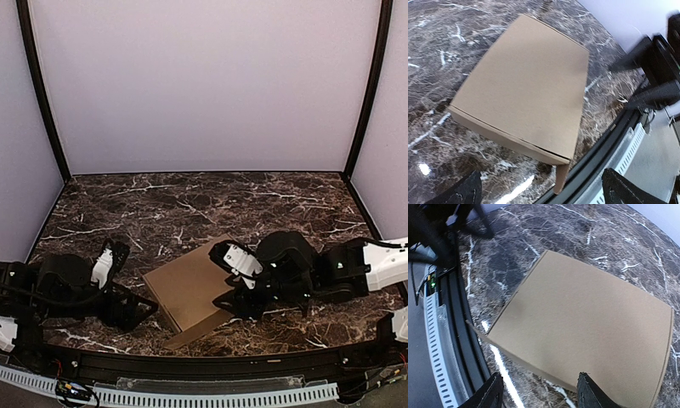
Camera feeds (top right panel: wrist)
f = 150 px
**Give me the range from the camera to the spot at pixel (x=532, y=88).
(A) 382 millimeters (B) 121 millimeters (C) 215 millimeters**
C

**Could you estimate how far the box seen at (x=527, y=85) is from the camera?
(A) 213 millimeters (B) 546 millimeters (C) 341 millimeters**
A

**If I'm looking through this camera, how far away is the spot at pixel (x=525, y=114)?
(A) 99 millimeters (B) 194 millimeters**
B

**Can you tell how far the spot at pixel (x=551, y=123) is from the camera?
(A) 98 millimeters (B) 204 millimeters (C) 142 millimeters**
B

**What is the depth value of the spot at pixel (x=440, y=78)?
(A) 222 millimeters (B) 127 millimeters**
A

**What's the camera's distance to the spot at pixel (x=610, y=127)?
(A) 692 millimeters (B) 339 millimeters (C) 1413 millimeters (D) 166 millimeters**
B

**How far away from the viewer does the spot at pixel (x=607, y=151) sit?
(A) 209 millimeters (B) 140 millimeters (C) 311 millimeters**
C

